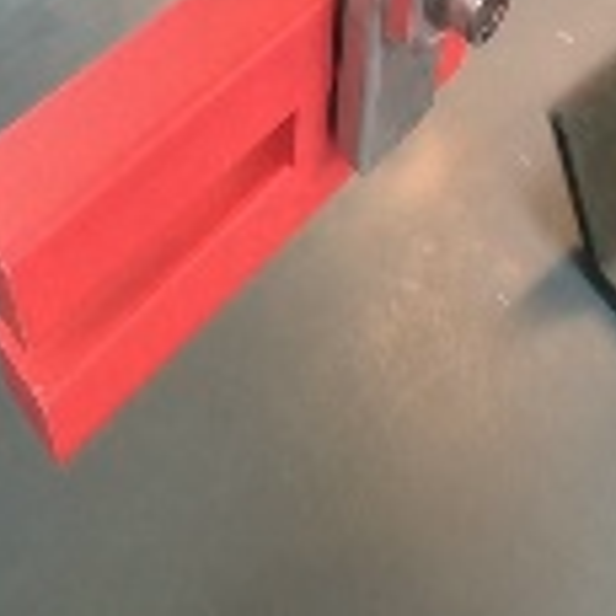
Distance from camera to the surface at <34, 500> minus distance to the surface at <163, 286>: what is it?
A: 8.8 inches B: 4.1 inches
B: 4.1 inches
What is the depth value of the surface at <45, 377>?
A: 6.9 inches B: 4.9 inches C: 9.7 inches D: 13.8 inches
B: 4.9 inches
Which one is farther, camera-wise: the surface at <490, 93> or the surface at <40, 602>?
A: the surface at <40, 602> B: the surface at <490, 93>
B: the surface at <490, 93>
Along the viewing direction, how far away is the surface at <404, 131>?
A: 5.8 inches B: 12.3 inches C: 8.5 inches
A: 5.8 inches
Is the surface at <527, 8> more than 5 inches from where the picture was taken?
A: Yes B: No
A: Yes
